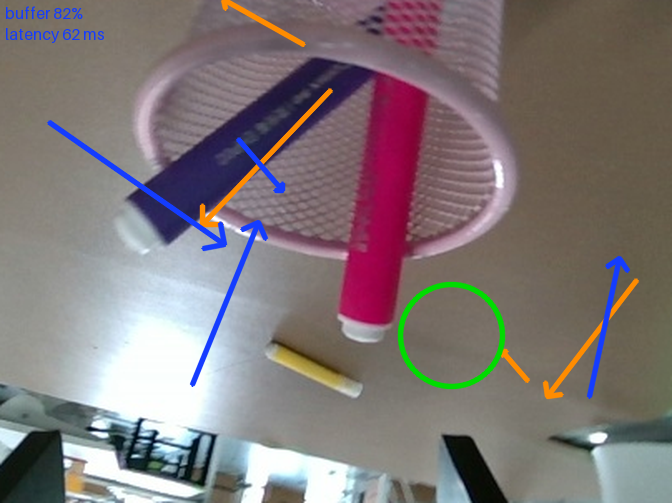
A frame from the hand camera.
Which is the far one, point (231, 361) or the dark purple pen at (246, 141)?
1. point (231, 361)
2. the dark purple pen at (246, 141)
1
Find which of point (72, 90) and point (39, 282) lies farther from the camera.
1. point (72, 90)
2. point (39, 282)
2
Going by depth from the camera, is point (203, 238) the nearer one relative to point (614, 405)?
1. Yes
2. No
1
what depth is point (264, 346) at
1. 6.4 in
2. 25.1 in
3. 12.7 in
2
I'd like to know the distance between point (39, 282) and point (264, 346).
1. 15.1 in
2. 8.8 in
2
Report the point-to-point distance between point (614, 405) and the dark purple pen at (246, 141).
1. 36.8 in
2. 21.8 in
2
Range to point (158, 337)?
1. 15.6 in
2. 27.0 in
2
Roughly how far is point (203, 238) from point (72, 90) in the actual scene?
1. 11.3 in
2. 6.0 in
2
